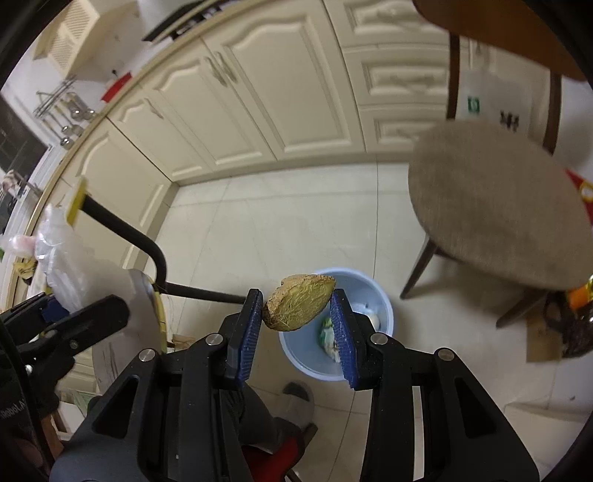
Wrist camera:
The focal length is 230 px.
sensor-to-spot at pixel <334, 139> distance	33.5 inches.
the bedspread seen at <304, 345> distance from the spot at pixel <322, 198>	Not visible.
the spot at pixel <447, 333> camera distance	21.8 inches.
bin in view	Yes.
